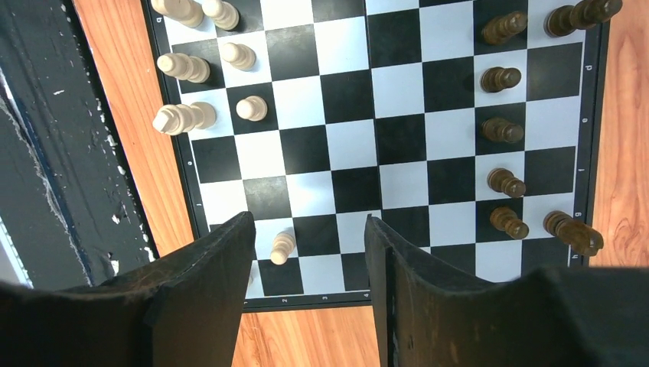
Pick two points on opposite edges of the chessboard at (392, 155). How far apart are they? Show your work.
Actual size ≈ 28.1 cm
Edges: (177, 155), (596, 155)
Size in the image = 596 - 177 = 419 px
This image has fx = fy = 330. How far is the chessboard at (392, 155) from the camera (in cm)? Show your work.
Depth = focal length · actual size / size in the image = 330 · 28.1 / 419 = 22.1 cm
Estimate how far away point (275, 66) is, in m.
0.212
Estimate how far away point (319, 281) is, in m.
0.249
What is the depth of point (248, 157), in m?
0.228
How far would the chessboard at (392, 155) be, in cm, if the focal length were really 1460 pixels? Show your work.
Depth = focal length · actual size / size in the image = 1460 · 28.1 / 419 = 97.9 cm
